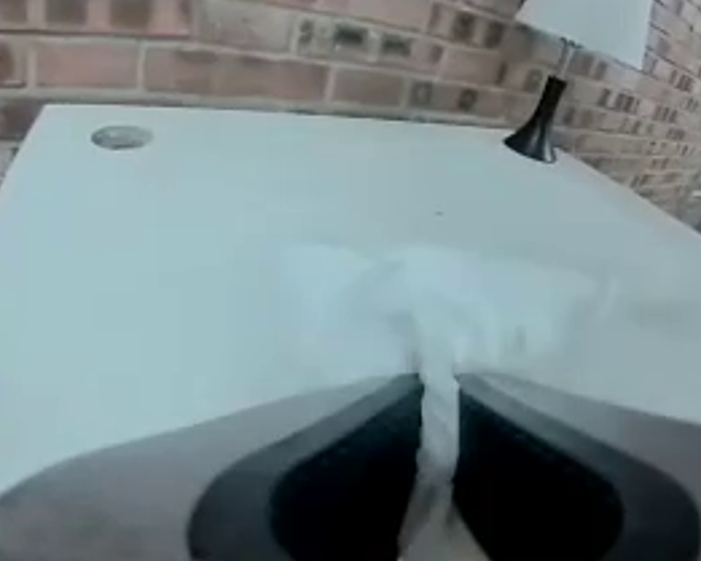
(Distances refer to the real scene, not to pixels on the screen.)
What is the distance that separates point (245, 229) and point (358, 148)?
0.22 m

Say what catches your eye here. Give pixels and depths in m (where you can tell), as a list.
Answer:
- tissue (433, 312)
- lamp (589, 6): 0.398 m
- table (143, 280): 0.245 m
- small round grommet (119, 140): 0.363 m

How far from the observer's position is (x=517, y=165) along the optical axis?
548mm

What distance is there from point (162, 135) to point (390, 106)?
0.34 m

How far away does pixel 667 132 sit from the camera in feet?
3.38

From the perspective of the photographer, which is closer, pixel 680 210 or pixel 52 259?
pixel 52 259

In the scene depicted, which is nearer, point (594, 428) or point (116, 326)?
point (594, 428)

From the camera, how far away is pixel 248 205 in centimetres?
32.9

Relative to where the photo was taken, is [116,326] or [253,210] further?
[253,210]

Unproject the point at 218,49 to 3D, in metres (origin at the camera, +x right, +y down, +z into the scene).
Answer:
(-0.166, -0.263, 0.426)

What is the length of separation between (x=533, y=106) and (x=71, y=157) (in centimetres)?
75.3

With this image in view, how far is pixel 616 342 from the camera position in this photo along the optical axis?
280mm

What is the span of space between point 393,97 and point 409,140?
0.303 feet

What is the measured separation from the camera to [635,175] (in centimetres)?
108.8

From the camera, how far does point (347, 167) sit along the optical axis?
421 mm

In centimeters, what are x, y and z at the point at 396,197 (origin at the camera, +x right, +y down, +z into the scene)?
(4.4, -8.0, 39.2)

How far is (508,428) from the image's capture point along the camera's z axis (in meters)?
0.09

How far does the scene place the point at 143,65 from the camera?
0.41 m
